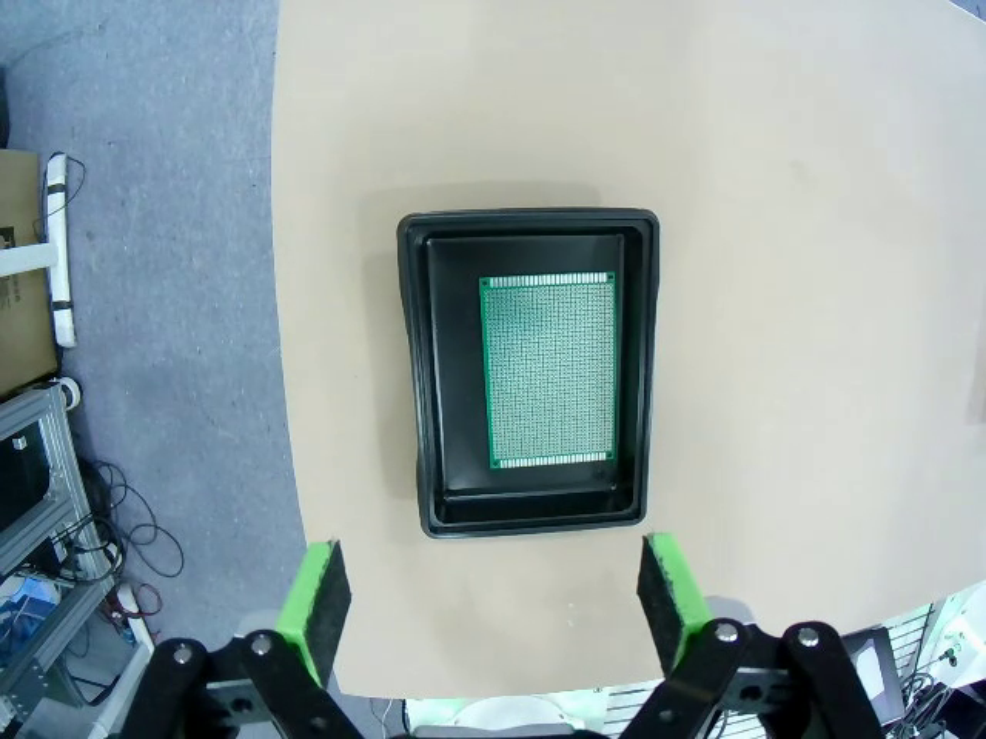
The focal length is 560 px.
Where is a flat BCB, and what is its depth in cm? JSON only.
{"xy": [547, 371], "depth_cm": 33.0}
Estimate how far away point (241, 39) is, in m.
0.978
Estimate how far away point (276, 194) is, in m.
0.293
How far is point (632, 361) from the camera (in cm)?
31.3
